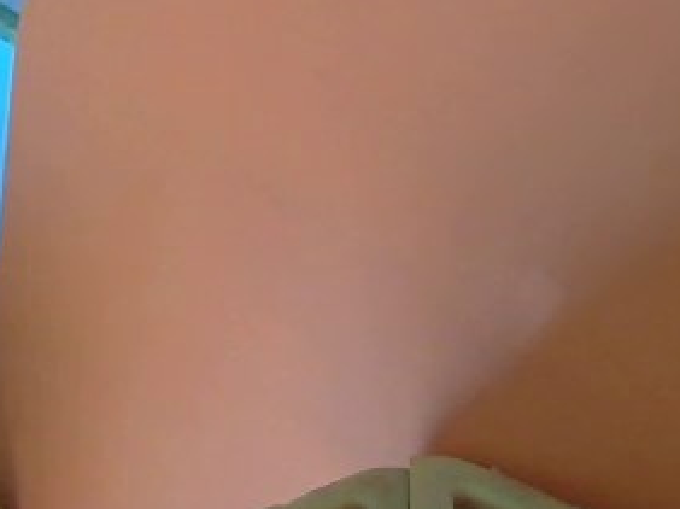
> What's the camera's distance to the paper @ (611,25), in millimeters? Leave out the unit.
80
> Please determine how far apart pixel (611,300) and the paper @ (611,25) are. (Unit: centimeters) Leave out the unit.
2.5
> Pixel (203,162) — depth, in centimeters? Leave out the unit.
11.3
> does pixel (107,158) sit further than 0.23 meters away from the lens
No
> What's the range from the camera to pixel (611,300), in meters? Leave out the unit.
0.085
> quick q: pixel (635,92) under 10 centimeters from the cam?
Yes
